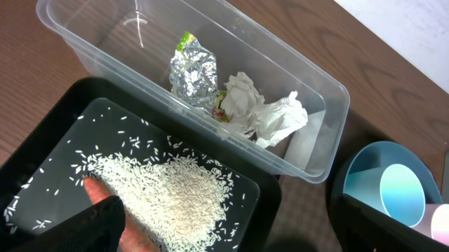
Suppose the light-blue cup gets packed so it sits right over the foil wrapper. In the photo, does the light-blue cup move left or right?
Left.

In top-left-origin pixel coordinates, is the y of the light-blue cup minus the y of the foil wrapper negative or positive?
Positive.

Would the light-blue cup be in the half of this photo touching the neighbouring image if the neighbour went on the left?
No.

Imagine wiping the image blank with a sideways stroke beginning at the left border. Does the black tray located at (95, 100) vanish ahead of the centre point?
Yes.

